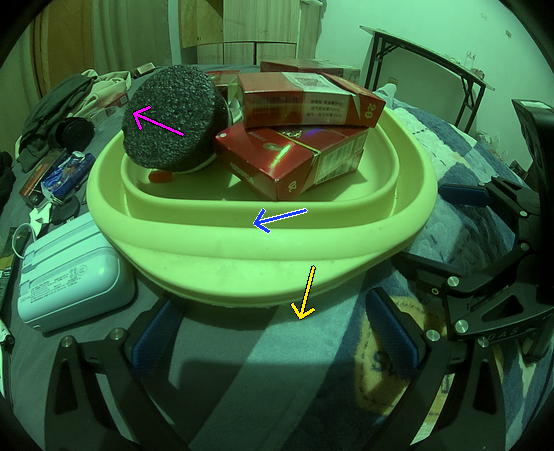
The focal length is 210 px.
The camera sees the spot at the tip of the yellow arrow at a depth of 9.2 cm.
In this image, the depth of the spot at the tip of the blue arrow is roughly 9.0 cm.
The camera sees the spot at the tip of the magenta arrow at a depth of 9.1 cm.
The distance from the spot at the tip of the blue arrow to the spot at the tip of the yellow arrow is 4.8 cm.
